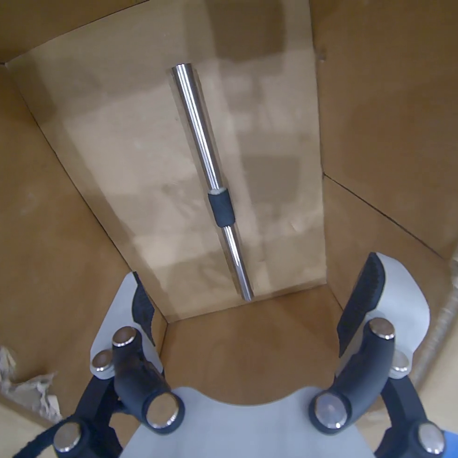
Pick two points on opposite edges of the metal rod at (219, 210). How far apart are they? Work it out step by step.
Real size ~ 23.2 cm
Opposite edges: (181, 64), (243, 298)
Apparent size = sqrt((243 - 181)**2 + (298 - 64)**2) = 242 px
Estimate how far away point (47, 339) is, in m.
0.14
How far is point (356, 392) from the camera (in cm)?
6.2
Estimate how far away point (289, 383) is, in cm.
21.9
